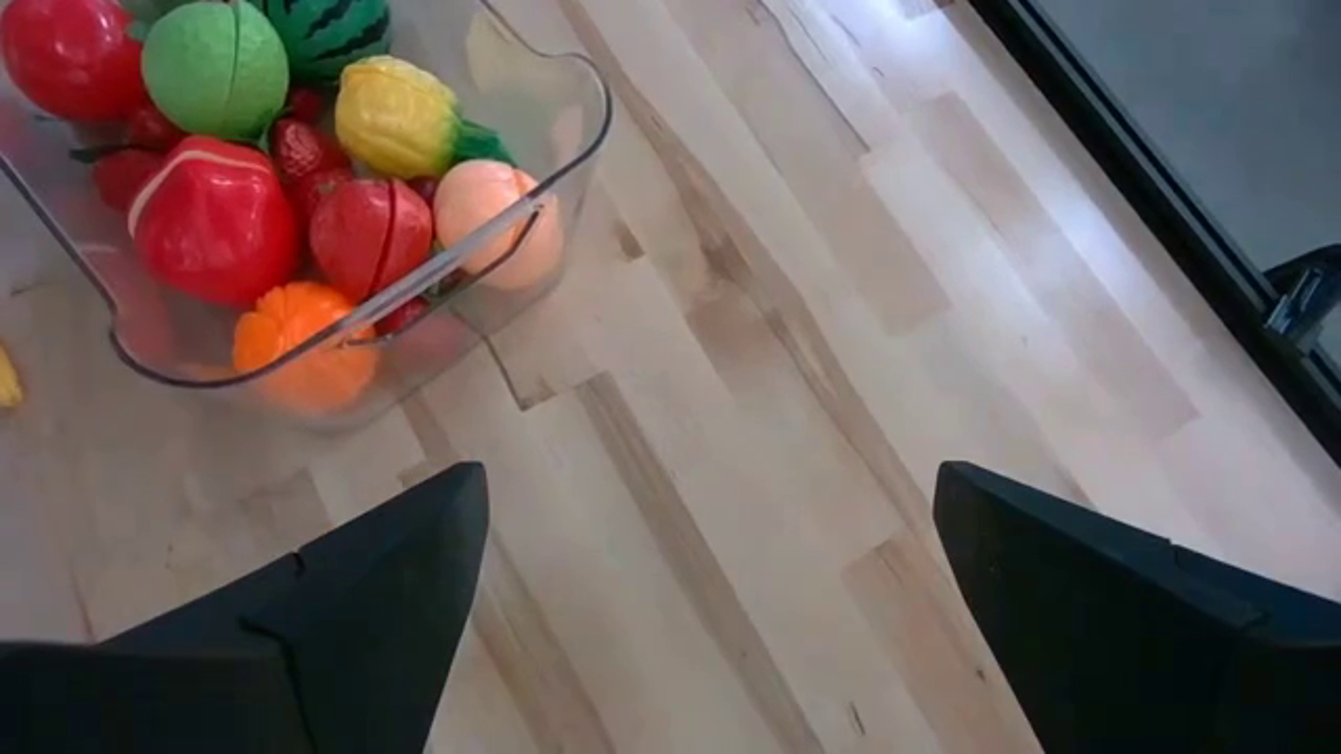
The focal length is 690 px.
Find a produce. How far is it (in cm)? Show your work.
Position in the image: (212, 223)
Endpoints: (187, 290), (256, 152)
Size in the image = sqrt((256 - 187)^2 + (290 - 152)^2) = 154 px
Actual size: about 5.9 cm
Distance from the camera = focal length * actual size / size in the image = 690 * 5.9 / 154 = 26.4 cm
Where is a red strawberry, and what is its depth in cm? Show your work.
Position in the image: (128, 166)
Endpoints: (102, 198), (138, 149)
Size in the image = sqrt((138 - 102)^2 + (198 - 149)^2) = 61 px
Actual size: about 2.6 cm
Distance from the camera = focal length * actual size / size in the image = 690 * 2.6 / 61 = 29.4 cm
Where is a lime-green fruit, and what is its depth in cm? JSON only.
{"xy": [216, 61], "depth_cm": 25.7}
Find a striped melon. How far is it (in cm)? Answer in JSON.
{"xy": [323, 45], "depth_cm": 28.7}
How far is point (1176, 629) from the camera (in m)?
0.07
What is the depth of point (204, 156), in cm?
25.0
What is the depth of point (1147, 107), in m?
1.68
